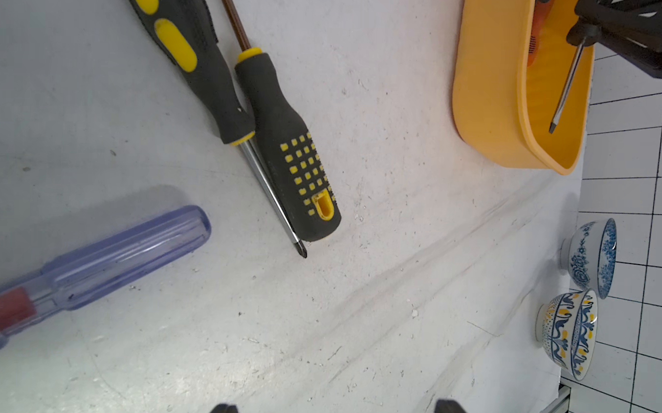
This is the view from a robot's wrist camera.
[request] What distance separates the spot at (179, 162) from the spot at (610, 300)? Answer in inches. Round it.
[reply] 29 inches
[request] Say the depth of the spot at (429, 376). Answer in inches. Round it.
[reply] 12 inches
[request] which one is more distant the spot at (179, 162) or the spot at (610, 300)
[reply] the spot at (610, 300)
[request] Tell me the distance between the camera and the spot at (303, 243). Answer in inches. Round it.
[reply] 8 inches
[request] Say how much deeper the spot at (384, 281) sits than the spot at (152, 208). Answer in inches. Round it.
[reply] 4 inches
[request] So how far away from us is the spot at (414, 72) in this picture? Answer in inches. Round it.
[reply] 10 inches
